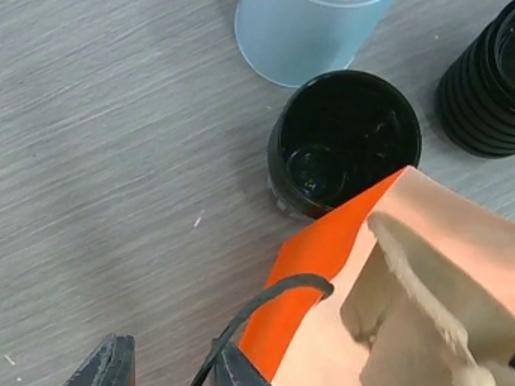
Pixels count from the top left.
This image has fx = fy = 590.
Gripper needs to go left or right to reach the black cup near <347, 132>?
right
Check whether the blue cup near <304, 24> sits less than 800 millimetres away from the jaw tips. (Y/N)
Y
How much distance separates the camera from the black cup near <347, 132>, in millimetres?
412
